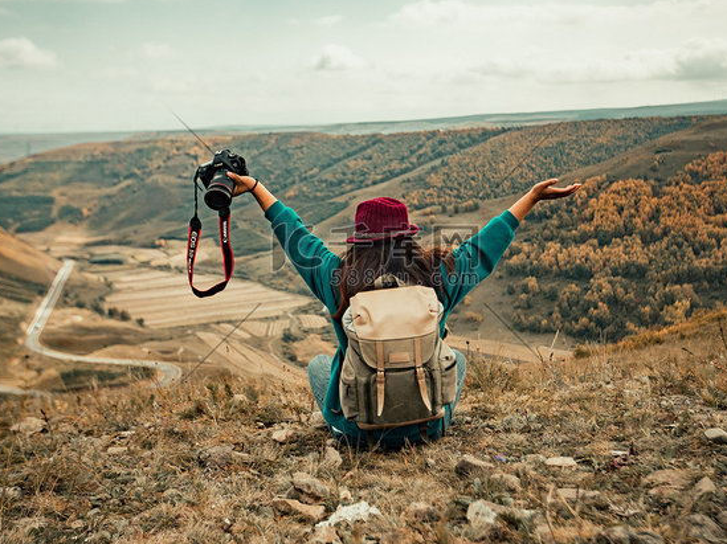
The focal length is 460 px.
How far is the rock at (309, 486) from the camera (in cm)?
304.4
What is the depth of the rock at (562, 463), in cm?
322.1
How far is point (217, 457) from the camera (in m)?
3.750
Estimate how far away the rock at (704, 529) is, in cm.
215.2
